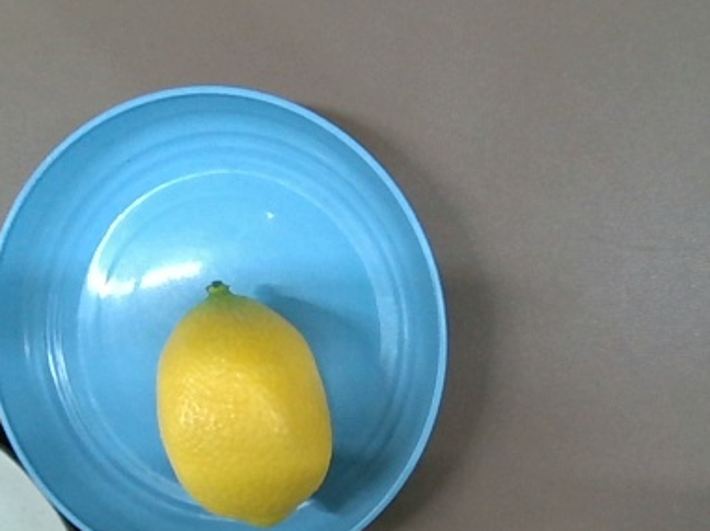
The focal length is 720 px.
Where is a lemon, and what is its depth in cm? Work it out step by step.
Position in the image: (241, 399)
Opposite edges: (164, 346), (322, 478)
Apparent span = √((322 - 164)² + (478 - 346)²) = 206 px
True span ≈ 7.6 cm
Distance = focal length · true span / apparent span = 720 · 7.6 / 206 = 26.6 cm
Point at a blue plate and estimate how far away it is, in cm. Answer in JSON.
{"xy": [183, 189], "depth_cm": 30.5}
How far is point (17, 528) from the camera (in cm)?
33.3
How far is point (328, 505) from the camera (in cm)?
29.0
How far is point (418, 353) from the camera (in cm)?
27.8
